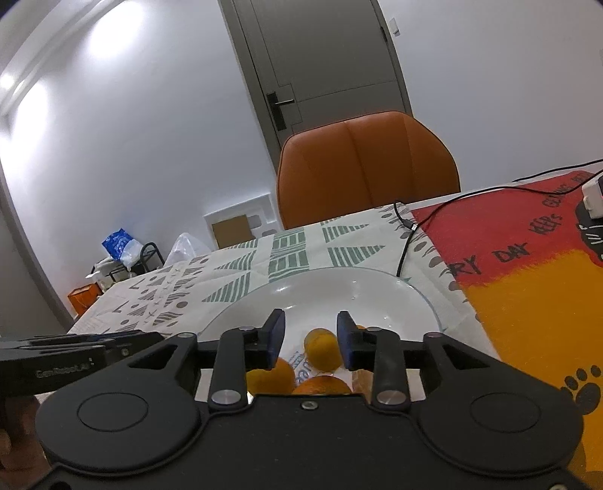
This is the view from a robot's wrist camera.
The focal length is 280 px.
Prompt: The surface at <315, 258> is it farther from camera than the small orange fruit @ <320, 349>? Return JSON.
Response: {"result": true}

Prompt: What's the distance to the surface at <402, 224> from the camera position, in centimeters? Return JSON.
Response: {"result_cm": 38.9}

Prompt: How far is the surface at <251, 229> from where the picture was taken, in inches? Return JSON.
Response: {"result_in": 69.7}

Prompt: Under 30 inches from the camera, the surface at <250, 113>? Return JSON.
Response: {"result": false}

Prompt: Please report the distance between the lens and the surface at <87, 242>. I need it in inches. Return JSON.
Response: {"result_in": 71.9}

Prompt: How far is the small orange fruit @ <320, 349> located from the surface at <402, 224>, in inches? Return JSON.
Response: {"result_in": 9.9}

